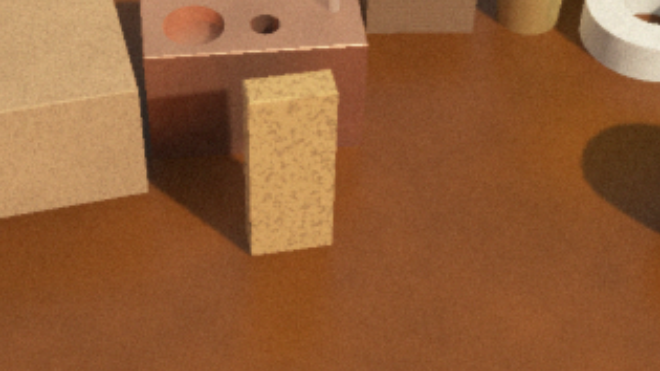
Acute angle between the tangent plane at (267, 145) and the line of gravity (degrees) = 0
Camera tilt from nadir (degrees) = 44
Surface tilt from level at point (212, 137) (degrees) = 90
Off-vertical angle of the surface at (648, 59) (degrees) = 1
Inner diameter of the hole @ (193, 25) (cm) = 2.6
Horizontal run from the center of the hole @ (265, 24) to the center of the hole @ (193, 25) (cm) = 3.0
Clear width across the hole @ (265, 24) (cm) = 1.3
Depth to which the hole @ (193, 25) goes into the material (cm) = 0.7
